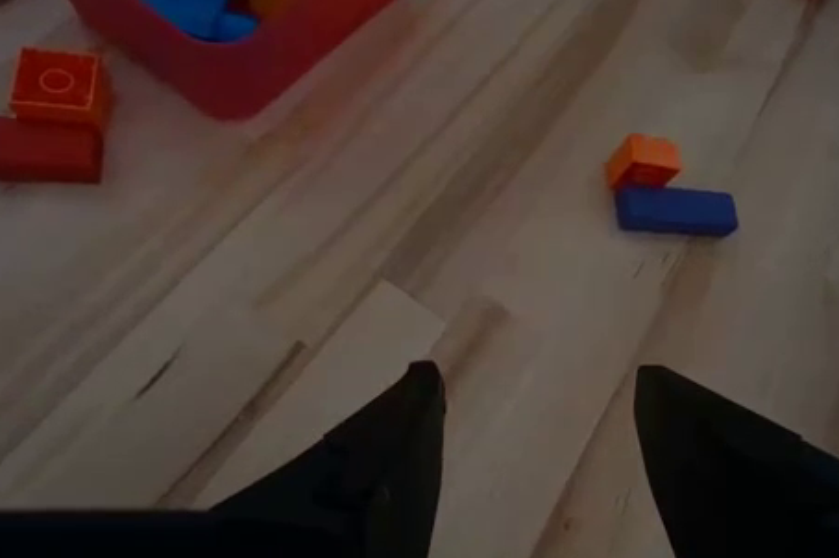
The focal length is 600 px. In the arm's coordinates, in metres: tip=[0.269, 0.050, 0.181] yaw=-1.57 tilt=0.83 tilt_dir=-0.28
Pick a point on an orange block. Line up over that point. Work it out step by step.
Orange block: at (644, 165)
Where the gripper would land: (396, 503)
Gap right in the picture ≈ 0.122 m
Gap up in the picture ≈ 0.184 m
Picture right, in the arm's axes = (cos(yaw), sin(yaw)) = (cos(-1.57), sin(-1.57)) = (0.001, -1.000)
Picture up, in the arm's axes = (-sin(yaw), cos(yaw)) = (1.000, 0.001)
Move = gap right × picture right + gap up × picture up = 0.122 × (0.001, -1.000) + 0.184 × (1.000, 0.001) = (0.184, -0.122) m
New position = tip + move = (0.269, 0.050) + (0.184, -0.122) = (0.453, -0.072) m
Distance to move = √(0.184² + (-0.122)²) = 0.221 m
Lined up before the move (within 0.02 m)? 0.221 ≥ 0.02, so no
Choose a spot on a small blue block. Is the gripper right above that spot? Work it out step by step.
Small blue block: at (656, 211)
Where the gripper would land: (396, 503)
Gap right in the picture ≈ 0.137 m
Gap up in the picture ≈ 0.165 m
Picture right, in the arm's axes = (cos(yaw), sin(yaw)) = (cos(-1.57), sin(-1.57)) = (0.001, -1.000)
Picture up, in the arm's axes = (-sin(yaw), cos(yaw)) = (1.000, 0.001)
Move = gap right × picture right + gap up × picture up = 0.137 × (0.001, -1.000) + 0.165 × (1.000, 0.001) = (0.165, -0.137) m
New position = tip + move = (0.269, 0.050) + (0.165, -0.137) = (0.434, -0.087) m
Distance to move = √(0.165² + (-0.137)²) = 0.214 m
Lined up (within 0.02 m)? 0.214 ≥ 0.02, so no
